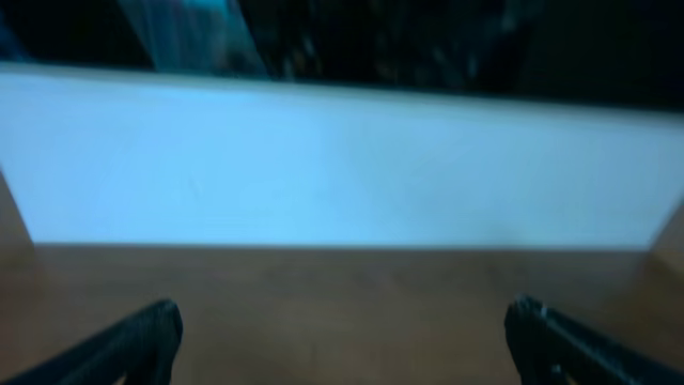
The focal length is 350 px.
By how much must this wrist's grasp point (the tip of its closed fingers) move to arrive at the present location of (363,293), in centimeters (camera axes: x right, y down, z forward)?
(4.2, 18.0, 64.5)

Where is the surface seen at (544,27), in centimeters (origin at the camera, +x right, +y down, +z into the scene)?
(40.0, -33.2, 68.9)

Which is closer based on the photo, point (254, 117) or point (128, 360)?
point (128, 360)

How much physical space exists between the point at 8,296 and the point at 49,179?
0.228 meters

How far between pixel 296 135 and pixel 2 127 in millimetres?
533

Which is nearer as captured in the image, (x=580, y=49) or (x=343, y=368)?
(x=343, y=368)

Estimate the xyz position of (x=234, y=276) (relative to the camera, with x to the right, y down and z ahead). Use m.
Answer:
(-0.236, 0.178, 0.742)

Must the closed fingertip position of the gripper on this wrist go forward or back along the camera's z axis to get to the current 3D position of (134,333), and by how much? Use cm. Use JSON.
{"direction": "back", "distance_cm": 2.1}

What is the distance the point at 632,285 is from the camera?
2.833ft

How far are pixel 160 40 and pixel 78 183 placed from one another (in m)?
0.341

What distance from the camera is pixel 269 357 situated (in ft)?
1.933

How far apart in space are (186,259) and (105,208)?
201mm

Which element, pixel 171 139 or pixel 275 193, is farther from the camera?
pixel 275 193

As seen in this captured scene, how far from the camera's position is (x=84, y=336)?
585 mm

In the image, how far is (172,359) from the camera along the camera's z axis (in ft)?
0.297

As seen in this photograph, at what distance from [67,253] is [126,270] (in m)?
0.146

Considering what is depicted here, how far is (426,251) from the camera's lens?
0.892m

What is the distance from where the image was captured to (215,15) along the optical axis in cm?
62.0

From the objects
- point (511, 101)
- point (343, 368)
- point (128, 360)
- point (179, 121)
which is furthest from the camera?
point (511, 101)

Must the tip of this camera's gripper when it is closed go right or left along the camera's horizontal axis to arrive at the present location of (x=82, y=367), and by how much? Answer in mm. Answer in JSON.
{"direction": "left", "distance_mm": 45}

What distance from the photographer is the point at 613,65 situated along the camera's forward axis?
74.4 centimetres

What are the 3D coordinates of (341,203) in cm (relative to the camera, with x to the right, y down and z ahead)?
(-0.8, 2.5, 81.2)

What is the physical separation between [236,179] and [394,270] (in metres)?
0.416

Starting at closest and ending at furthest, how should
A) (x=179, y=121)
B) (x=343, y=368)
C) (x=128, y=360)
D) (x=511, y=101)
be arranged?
(x=128, y=360), (x=343, y=368), (x=179, y=121), (x=511, y=101)

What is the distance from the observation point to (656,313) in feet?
2.578

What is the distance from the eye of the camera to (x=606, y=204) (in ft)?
3.040

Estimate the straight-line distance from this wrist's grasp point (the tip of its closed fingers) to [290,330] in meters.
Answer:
0.596
